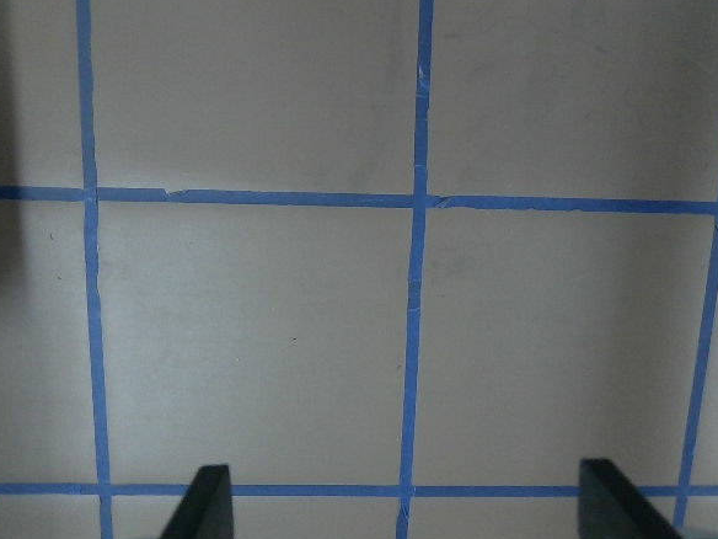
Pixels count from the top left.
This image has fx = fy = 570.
Operator: Along the viewing direction, how far away is pixel (144,454)? Round it.
Robot: 46cm.
Operator: Give the depth of pixel (59,208) relative to the camera. Round it.
Robot: 42cm.
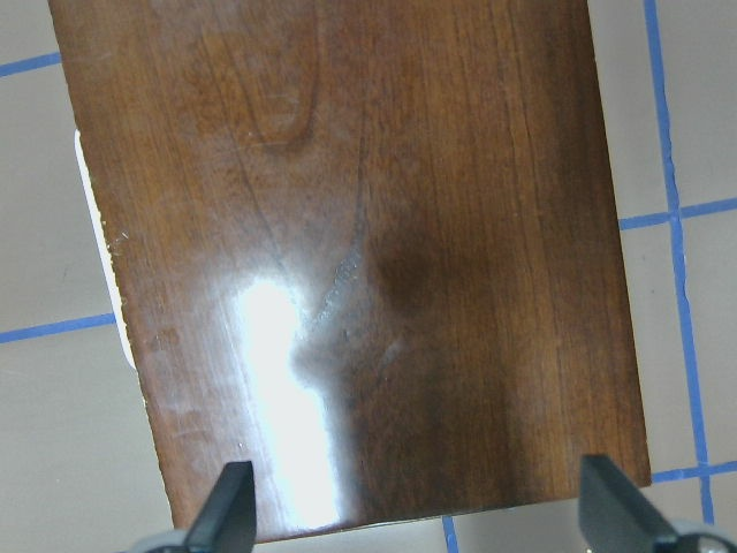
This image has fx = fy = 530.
Operator: Along the viewing direction, how far away is pixel (631,424)? Round it.
Robot: 28cm.
Operator: Give the depth of pixel (496,357) relative to the camera. Round it.
Robot: 28cm.
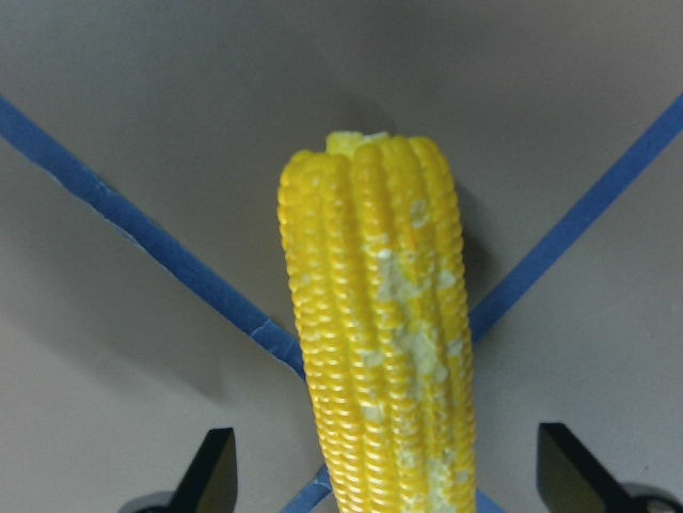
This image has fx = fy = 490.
Operator: Along the viewing direction, how far away is pixel (283,384)? Round it.
Robot: 18cm.
Operator: Give the depth of pixel (178,142) relative to the camera. Round it.
Robot: 16cm.
